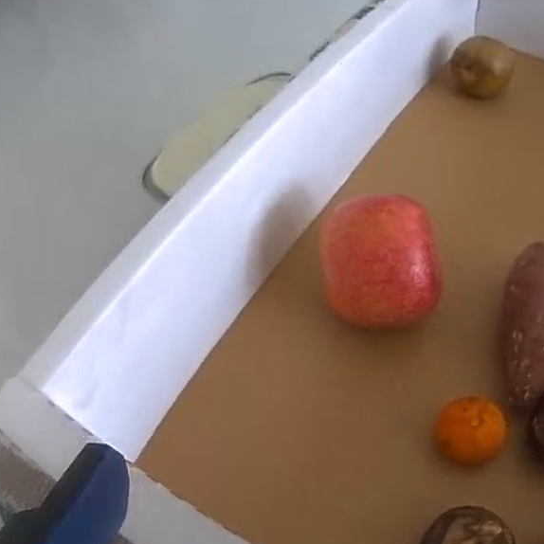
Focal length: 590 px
- is the round bumpy red apple @ <384, 281> thinner than 4 inches across
Yes or no?
- yes
- If I drew a straight line from the sweet potato @ <541, 293> to the round bumpy red apple @ <384, 281>, how long would it be? A rough figure will do. Don't use digits.
- three inches
